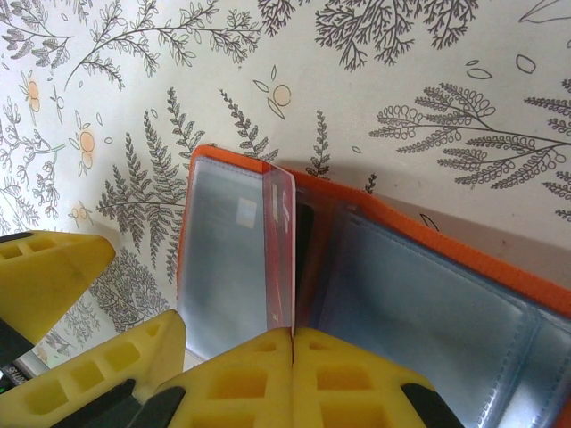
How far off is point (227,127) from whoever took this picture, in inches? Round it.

Relative to the camera, point (227,127) sits at a depth of 5 inches.

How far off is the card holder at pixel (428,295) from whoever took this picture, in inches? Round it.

Relative to the camera, the card holder at pixel (428,295) sits at a depth of 4 inches.

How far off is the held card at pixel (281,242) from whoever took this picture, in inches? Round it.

Relative to the camera, the held card at pixel (281,242) sits at a depth of 5 inches.

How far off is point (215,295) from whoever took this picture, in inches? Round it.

Relative to the camera, point (215,295) sits at a depth of 6 inches.

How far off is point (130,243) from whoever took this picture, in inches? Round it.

Relative to the camera, point (130,243) sits at a depth of 7 inches.

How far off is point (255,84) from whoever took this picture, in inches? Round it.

Relative to the camera, point (255,84) sits at a depth of 5 inches.

